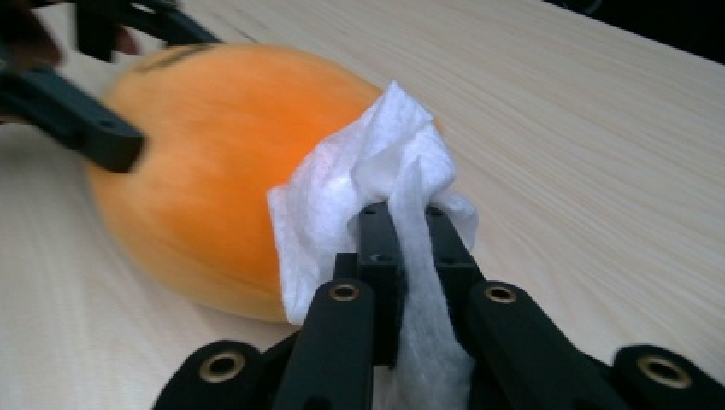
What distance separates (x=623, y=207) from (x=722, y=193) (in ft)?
0.241

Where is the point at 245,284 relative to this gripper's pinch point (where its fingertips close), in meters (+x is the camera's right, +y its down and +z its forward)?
(-0.044, 0.016, 0.001)

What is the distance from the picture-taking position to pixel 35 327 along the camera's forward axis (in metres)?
0.166

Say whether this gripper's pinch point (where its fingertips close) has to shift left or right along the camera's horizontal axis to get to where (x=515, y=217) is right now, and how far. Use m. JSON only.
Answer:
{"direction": "right", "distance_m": 0.082}

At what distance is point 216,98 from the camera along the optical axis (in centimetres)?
11.4

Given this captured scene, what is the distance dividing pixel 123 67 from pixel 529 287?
1.152 ft

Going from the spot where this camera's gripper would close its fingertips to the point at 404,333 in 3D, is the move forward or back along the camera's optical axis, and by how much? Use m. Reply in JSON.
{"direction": "back", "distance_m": 0.037}

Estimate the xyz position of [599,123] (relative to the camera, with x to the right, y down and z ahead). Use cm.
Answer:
(18.5, -6.4, 28.5)

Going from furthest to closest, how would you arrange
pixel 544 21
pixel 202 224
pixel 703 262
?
pixel 544 21
pixel 703 262
pixel 202 224

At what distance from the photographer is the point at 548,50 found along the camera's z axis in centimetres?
36.6

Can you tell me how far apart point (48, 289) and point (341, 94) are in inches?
6.76

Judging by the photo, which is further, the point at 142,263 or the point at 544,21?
the point at 544,21

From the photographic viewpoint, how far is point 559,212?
22.3 centimetres

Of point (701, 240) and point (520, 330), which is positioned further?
point (701, 240)

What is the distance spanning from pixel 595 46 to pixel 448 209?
37.7 centimetres

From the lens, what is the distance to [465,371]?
2.71 inches

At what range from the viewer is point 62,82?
0.126 metres

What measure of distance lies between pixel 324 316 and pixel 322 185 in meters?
0.050

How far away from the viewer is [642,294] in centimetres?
18.8

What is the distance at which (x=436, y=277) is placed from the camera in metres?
0.077

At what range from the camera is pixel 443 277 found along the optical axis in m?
0.077

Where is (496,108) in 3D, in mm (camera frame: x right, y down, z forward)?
(108, -78, 294)

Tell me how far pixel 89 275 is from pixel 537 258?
9.11 inches

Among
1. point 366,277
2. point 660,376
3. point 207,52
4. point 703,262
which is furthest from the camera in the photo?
point 703,262

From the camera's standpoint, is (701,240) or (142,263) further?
(701,240)

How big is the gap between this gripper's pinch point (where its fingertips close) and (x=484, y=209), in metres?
0.128

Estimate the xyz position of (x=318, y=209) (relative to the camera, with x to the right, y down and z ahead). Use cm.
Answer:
(-1.2, 0.1, 10.2)
